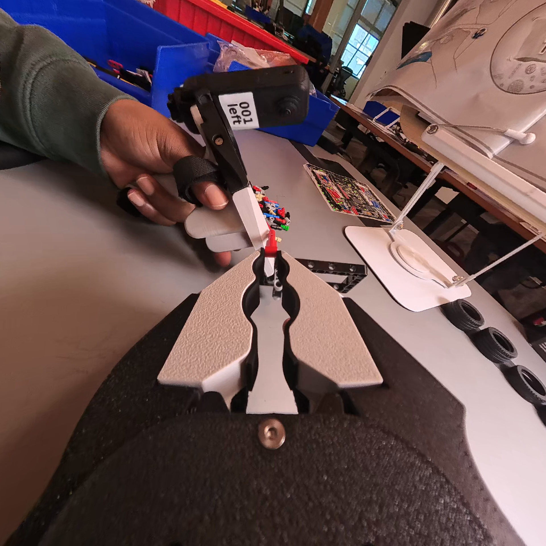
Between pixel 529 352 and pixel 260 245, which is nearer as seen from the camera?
pixel 260 245

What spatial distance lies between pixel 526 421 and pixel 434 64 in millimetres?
430

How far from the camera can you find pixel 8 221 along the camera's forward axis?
17.6cm

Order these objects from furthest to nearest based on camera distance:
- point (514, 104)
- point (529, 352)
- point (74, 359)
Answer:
1. point (529, 352)
2. point (514, 104)
3. point (74, 359)

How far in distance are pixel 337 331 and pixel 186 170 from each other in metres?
0.148

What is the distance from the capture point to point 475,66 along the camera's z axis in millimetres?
259

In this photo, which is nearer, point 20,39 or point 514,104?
point 20,39

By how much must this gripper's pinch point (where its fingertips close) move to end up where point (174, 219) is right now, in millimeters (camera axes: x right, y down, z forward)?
(-90, -34, 56)

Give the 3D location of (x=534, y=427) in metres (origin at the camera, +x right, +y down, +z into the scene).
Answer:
(0.286, 0.170, 0.251)

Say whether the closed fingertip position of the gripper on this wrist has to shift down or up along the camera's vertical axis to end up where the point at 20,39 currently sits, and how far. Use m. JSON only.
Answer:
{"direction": "up", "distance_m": 0.156}

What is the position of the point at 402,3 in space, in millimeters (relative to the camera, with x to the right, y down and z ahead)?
(2028, -4227, 3594)

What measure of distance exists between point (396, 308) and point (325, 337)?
0.859 feet

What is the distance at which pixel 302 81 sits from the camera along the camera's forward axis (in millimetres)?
192

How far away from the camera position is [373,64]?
4050mm

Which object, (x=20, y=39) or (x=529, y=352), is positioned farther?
(x=529, y=352)

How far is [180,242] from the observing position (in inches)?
9.01

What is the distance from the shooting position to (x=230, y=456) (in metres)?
0.046

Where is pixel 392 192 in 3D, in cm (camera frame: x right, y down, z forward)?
(107.0, -72.7, 205.9)

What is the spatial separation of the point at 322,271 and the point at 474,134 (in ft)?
0.861

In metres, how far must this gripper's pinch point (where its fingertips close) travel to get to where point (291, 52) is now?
0.809

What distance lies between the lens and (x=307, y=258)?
0.293m

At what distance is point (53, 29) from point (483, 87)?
60.4cm

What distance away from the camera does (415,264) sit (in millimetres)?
371

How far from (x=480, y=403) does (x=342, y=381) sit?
0.290 m

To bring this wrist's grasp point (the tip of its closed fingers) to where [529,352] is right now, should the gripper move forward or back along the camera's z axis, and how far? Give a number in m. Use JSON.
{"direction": "forward", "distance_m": 0.202}

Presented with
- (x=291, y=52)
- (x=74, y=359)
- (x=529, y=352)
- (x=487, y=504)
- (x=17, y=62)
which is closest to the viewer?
(x=487, y=504)

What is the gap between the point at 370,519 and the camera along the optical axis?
3.9 centimetres
